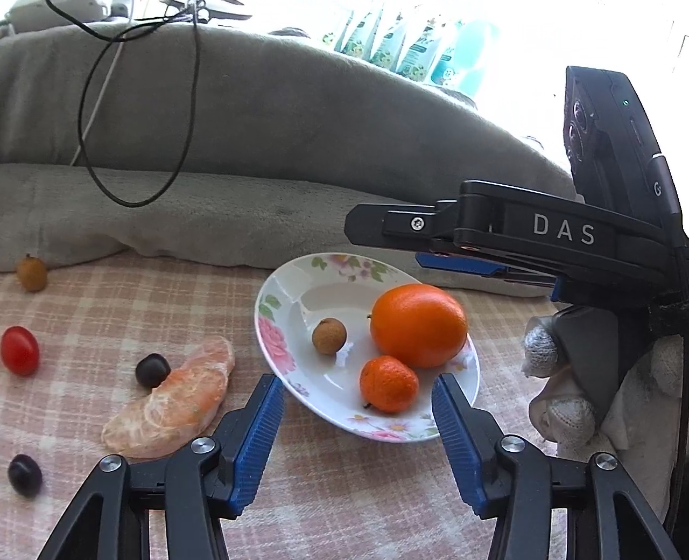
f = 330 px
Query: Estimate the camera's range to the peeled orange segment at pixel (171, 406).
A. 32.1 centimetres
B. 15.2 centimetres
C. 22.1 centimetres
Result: B. 15.2 centimetres
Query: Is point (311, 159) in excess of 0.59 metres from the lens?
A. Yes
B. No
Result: B. No
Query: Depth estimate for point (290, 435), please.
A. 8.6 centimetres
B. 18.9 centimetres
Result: B. 18.9 centimetres
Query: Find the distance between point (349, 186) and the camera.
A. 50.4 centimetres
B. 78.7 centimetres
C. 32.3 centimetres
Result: C. 32.3 centimetres
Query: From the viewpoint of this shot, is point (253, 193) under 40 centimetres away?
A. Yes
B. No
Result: A. Yes
